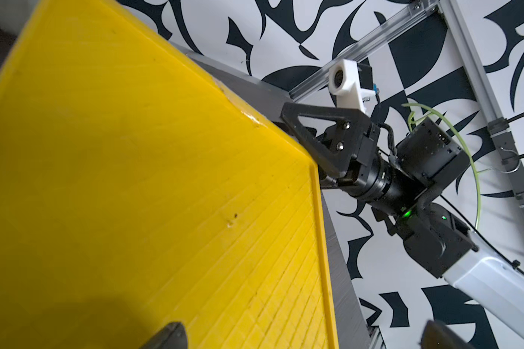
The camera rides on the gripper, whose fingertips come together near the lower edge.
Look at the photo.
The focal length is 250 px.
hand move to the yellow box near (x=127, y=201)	7.7 cm to the left, 3.5 cm up, 3.7 cm forward.
